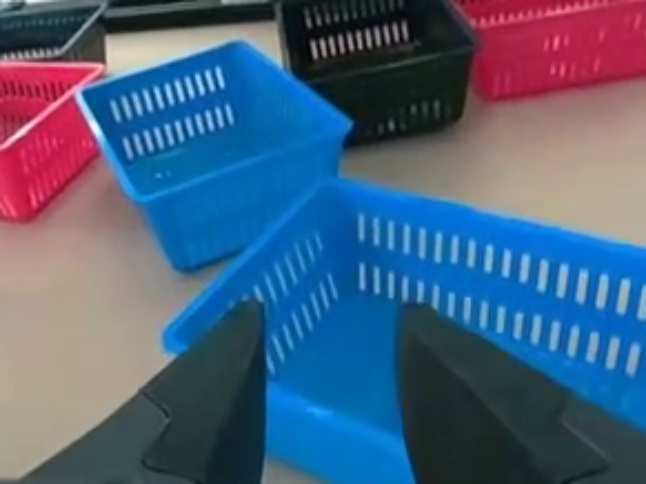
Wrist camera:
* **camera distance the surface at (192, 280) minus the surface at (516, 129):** -0.086 m
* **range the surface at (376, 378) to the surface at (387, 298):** 0.046 m
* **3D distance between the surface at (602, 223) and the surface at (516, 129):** 0.102 m
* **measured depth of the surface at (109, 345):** 0.328 m
